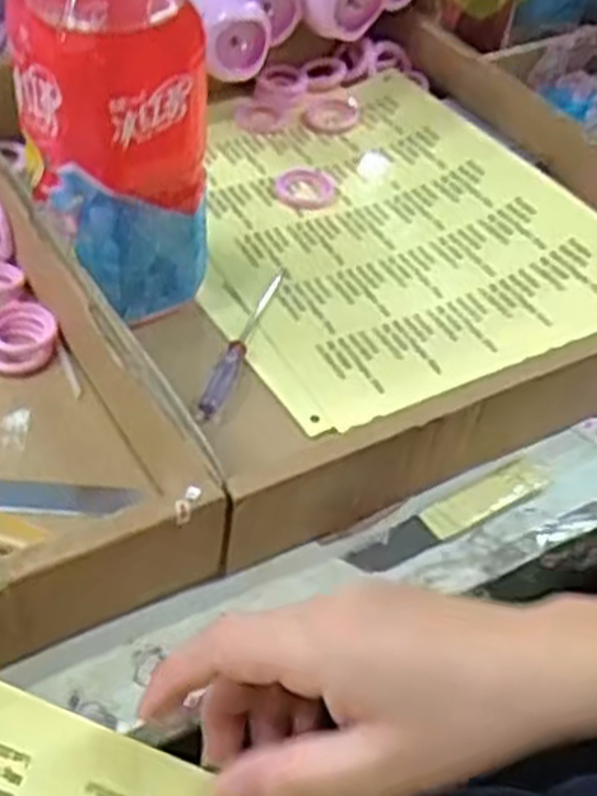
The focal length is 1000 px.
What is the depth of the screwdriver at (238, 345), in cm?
52.4
